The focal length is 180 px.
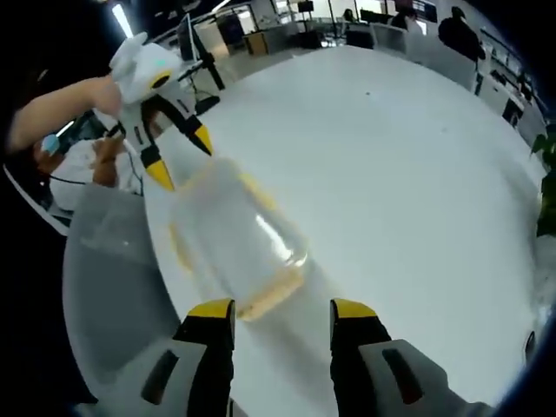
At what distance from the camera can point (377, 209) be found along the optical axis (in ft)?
0.73

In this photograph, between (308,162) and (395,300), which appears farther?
(308,162)

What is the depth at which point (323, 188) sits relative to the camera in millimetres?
256

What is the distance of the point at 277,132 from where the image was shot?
34.2cm

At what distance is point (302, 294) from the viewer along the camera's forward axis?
0.650 feet

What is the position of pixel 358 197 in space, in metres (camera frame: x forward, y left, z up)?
(0.236, -0.106, 0.023)

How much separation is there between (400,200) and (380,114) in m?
0.22

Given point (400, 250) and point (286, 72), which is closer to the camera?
point (400, 250)

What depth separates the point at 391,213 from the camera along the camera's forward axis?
214 mm

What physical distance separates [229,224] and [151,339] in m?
0.22

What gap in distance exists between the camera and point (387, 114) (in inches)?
12.00

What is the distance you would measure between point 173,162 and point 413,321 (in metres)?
0.56

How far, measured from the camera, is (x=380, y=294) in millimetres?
174

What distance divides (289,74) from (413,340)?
748 millimetres

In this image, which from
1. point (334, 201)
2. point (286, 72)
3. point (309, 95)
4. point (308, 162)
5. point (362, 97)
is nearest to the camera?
point (334, 201)

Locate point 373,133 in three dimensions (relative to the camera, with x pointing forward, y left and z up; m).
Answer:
(0.286, -0.169, 0.149)

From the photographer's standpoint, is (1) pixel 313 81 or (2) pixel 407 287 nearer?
(2) pixel 407 287

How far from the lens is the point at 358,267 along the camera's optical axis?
0.20 metres

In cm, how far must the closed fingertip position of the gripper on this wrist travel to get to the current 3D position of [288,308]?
8.6

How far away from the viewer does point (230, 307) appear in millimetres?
91

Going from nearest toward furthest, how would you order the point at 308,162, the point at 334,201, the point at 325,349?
the point at 325,349
the point at 334,201
the point at 308,162

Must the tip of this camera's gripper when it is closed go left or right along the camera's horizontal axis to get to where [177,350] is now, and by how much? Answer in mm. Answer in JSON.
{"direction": "left", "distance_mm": 52}

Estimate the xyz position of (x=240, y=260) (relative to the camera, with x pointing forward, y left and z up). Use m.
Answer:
(0.237, 0.055, -0.061)

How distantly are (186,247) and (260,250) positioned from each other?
0.13 m

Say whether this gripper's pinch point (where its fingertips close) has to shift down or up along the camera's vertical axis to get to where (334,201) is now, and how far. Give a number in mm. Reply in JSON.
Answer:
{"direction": "up", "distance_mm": 72}

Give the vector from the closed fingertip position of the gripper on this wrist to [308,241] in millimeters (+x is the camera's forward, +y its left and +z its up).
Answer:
(98, -23, 21)

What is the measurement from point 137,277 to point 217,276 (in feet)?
0.57
